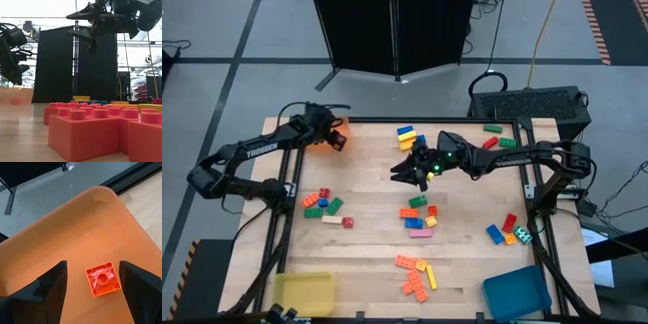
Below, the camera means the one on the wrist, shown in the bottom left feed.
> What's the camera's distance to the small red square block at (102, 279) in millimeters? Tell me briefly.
The depth is 174 mm.
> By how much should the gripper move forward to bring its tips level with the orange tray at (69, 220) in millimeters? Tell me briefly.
The orange tray at (69, 220) is 82 mm ahead.
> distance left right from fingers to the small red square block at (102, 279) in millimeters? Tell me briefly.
Roughly 17 mm to the right.
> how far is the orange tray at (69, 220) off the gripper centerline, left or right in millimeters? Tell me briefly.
From here, 23 mm to the left.
